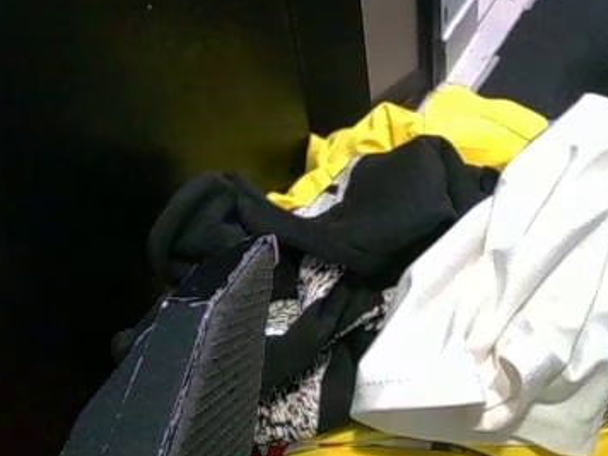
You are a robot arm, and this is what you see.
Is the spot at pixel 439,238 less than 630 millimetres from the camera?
yes
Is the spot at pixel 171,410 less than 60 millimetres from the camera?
no
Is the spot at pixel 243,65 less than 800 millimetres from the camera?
yes
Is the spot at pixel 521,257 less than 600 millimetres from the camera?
yes
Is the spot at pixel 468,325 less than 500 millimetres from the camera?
yes
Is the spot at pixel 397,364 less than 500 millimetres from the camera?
yes
